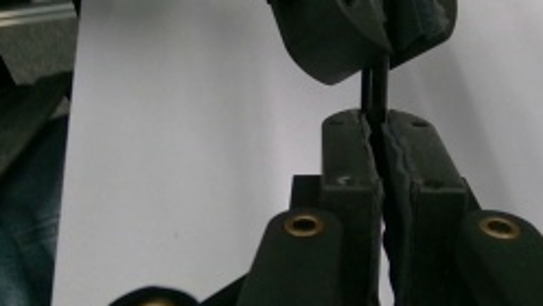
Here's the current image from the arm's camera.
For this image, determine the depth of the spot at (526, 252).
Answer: 6.1 centimeters
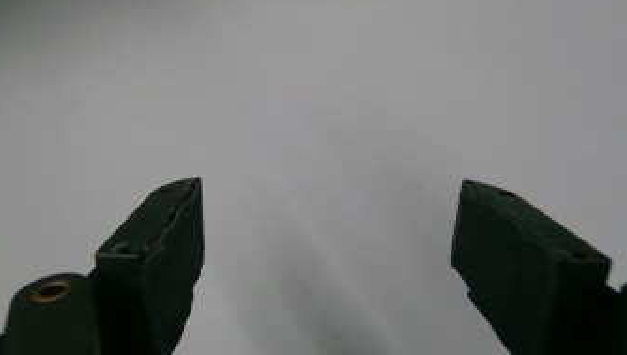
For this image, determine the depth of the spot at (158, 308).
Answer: 7.2 centimeters
